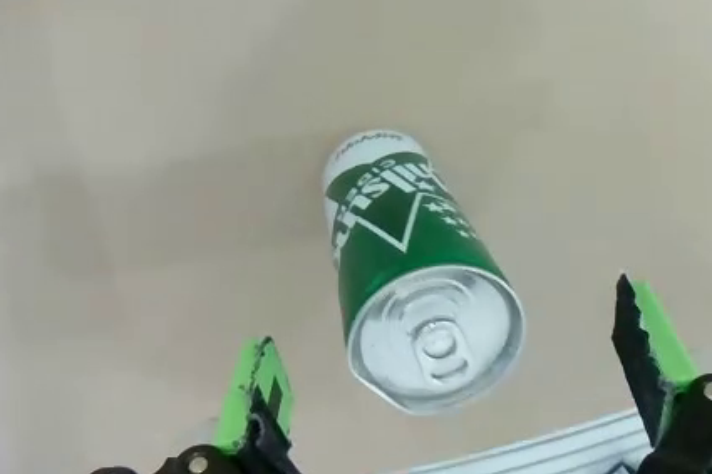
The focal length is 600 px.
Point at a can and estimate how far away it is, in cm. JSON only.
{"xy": [416, 272], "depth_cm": 15.8}
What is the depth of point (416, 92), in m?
0.28
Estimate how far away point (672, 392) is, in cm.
10.1
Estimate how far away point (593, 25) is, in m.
0.28
